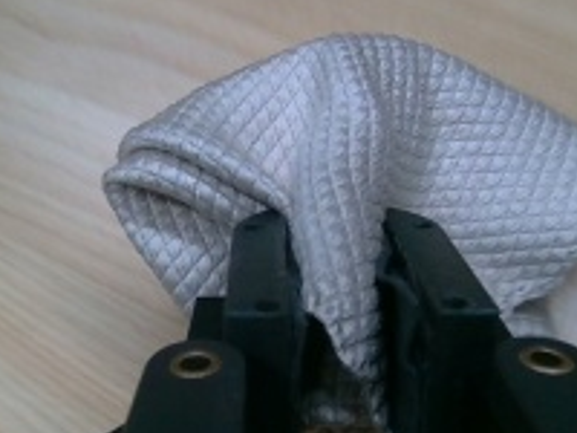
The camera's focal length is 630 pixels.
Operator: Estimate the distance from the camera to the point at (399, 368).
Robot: 83 mm
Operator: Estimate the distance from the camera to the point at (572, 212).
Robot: 105 mm
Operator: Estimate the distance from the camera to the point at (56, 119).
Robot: 159 mm
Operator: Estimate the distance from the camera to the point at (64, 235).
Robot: 143 mm
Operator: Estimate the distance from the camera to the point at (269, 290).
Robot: 78 mm
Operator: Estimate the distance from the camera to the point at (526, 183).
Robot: 109 mm
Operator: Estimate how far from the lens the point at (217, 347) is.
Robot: 70 mm
